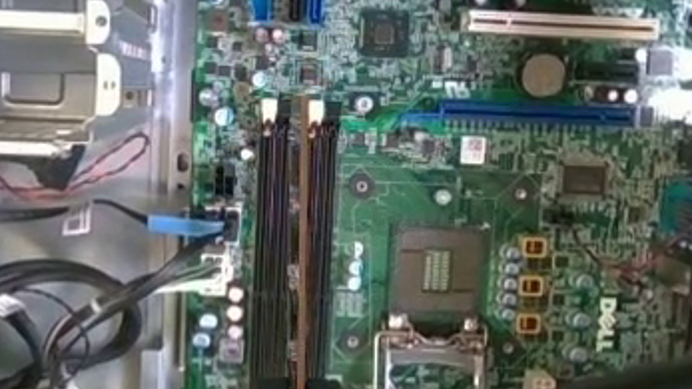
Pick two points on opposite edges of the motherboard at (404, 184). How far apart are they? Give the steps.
True size: about 23.1 cm
Edge pixels: (195, 176), (687, 195)
Size in the image = sqrt((687 - 195)^2 + (195 - 176)^2) = 492 px
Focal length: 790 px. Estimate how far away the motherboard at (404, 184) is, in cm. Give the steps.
Distance = focal length * true size / size in the image = 790 * 23.1 / 492 = 37.1 cm
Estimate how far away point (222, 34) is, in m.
0.364
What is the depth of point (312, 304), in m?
0.370
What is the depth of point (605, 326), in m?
0.377
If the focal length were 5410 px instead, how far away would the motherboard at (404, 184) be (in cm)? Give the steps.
Distance = focal length * true size / size in the image = 5410 * 23.1 / 492 = 254.0 cm
